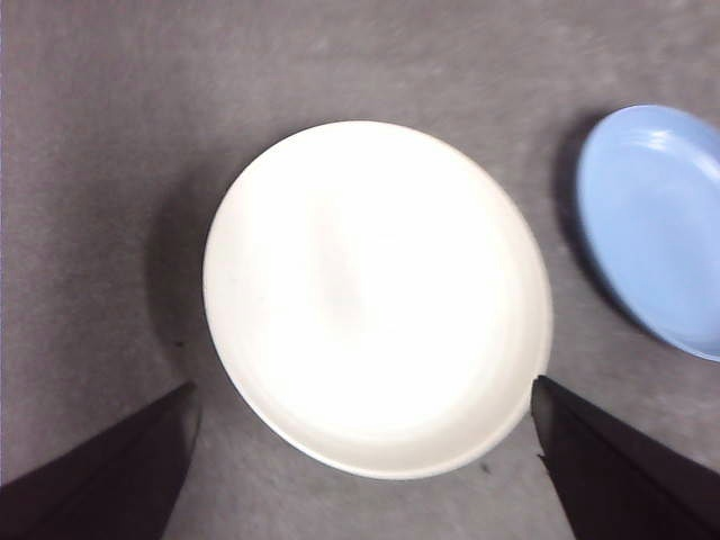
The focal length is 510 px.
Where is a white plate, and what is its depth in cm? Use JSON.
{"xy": [376, 298], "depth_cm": 30.7}
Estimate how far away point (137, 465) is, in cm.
9.4
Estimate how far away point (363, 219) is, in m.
0.320
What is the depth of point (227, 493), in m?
0.253
